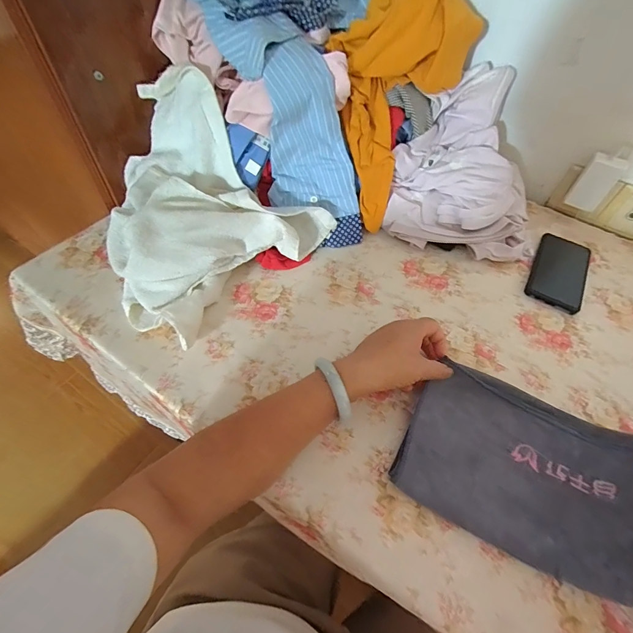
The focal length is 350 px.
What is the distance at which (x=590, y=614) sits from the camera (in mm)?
319

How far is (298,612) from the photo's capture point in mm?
418

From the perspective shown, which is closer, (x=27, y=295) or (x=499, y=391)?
(x=499, y=391)

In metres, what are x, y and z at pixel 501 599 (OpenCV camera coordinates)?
(0.172, 0.264, 0.324)

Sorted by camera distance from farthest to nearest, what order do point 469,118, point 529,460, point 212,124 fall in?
point 469,118 > point 212,124 > point 529,460

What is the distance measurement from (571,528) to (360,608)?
36.4 cm

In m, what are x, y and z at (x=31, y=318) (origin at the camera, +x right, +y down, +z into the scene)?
(-0.462, 0.003, 0.564)

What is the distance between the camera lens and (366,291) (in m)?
0.520

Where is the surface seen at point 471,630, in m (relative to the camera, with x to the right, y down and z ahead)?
(0.137, 0.278, 0.307)

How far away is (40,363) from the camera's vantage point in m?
1.071

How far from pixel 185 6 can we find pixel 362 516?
687 mm

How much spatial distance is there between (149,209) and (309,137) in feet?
0.808

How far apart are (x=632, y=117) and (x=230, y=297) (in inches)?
28.07

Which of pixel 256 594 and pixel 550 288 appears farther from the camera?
pixel 550 288

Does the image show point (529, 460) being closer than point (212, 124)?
Yes

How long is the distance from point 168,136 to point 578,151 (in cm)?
69.9

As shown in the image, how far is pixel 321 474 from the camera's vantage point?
37.4cm

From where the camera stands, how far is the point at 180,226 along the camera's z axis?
45.7cm

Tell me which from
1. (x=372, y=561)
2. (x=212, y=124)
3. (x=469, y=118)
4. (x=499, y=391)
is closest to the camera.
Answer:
(x=372, y=561)

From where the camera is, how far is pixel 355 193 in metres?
0.545

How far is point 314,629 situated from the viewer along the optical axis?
0.409 m

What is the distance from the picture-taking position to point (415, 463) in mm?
366

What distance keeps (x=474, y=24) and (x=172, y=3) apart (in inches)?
17.06
